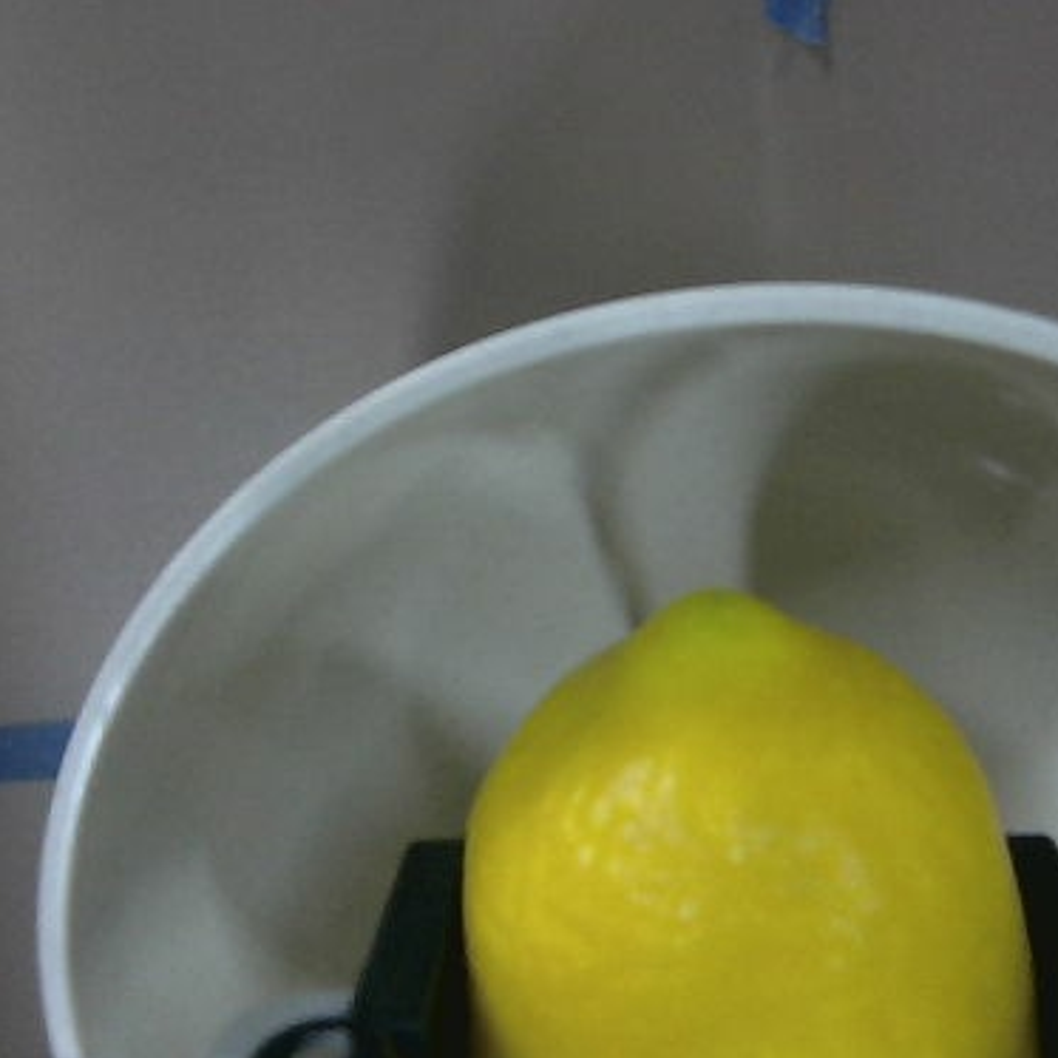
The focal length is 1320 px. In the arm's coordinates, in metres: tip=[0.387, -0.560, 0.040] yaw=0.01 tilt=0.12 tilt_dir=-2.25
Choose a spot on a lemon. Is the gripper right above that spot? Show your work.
Lemon: at (741, 880)
Going straight down, the gripper lands at: (729, 748)
Error right in the image ≈ 0.002 m
Error up in the image ≈ 0.026 m, after correcting for the viewing angle (in raw pixels, the point is below the landing spot)
Image right, in the arm's axes = (cos(yaw), sin(yaw)) = (cos(0.01), sin(0.01)) = (1.000, 0.010)
Image up, in the arm's axes = (-sin(yaw), cos(yaw)) = (-0.010, 1.000)
Move = error right × image right + error up × image up = 0.002 × (1.000, 0.010) + 0.026 × (-0.010, 1.000) = (0.002, 0.026) m
New position = tip + move = (0.387, -0.560) + (0.002, 0.026) = (0.389, -0.534) m
Length of the move = √(0.002² + 0.026²) = 0.026 m
Lined up (within 0.02 m)? 0.026 ≥ 0.02, so no
